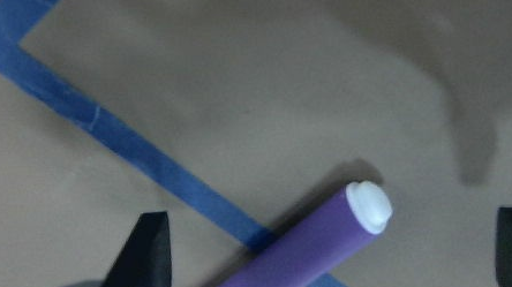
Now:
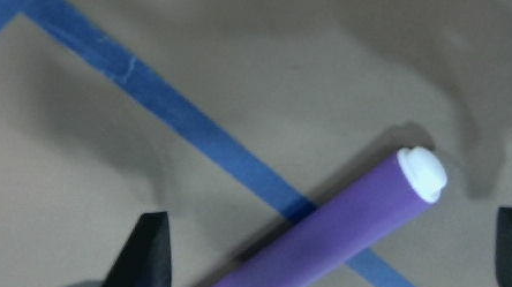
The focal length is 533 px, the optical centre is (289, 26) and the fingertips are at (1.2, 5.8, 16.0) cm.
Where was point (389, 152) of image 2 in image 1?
[340, 186]
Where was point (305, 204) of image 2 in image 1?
[267, 234]
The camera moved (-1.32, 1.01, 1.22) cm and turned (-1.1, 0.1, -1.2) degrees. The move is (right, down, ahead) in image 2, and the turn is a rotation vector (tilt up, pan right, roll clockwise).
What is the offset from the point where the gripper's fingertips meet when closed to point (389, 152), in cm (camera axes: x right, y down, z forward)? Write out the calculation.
In image 1: (340, 186)
Lens distortion: small
With the camera's turn undone = (340, 186) rotated by (1.1, -0.1, 1.2) degrees = (336, 176)
Shift in x = 336 - 389 = -53 px
Pixels from centre = 336 - 289 = 47 px
Depth = (focal length × move right - pixels from centre × move ahead) / shift = (533 × (-1.32) - 47 × 1.22) / (-53) = (-703.56 - 57.34) / (-53) = -760.9 / (-53) = 14.4 cm
Right of the camera = (x - centre x) × depth / focal length = (389 - 289) × 14.4 / 533 = 2.7 cm
Down from the camera = (y - centre y) × depth / focal length = (152 - 26) × 14.4 / 533 = 3.4 cm
From the fingertips = (right, down, depth) - fingertips = (2.7, 3.4, 14.4) - (1.2, 5.8, 16.0) = (1.5, -2.4, -1.6) cm
Would closing now pinch that exact spot? no
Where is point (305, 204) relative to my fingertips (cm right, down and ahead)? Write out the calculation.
In image 1: (267, 234)
Lens distortion: small
With the camera's turn undone = (267, 234) rotated by (1.1, -0.1, 1.2) degrees = (262, 222)
Shift in x = 262 - 305 = -43 px
Pixels from centre = 262 - 289 = -27 px
Depth = (focal length × move right - pixels from centre × move ahead) / shift = (533 × (-1.32) - (-27) × 1.22) / (-43) = (-703.56 - (-32.94)) / (-43) = -670.62 / (-43) = 15.6 cm
Right of the camera = (x - centre x) × depth / focal length = (305 - 289) × 15.6 / 533 = 0.5 cm
Down from the camera = (y - centre y) × depth / focal length = (204 - 26) × 15.6 / 533 = 5.2 cm
From the fingertips = (right, down, depth) - fingertips = (0.5, 5.2, 15.6) - (1.2, 5.8, 16.0) = (-0.7, -0.6, -0.4) cm
Would closing now pinch that exact spot? yes
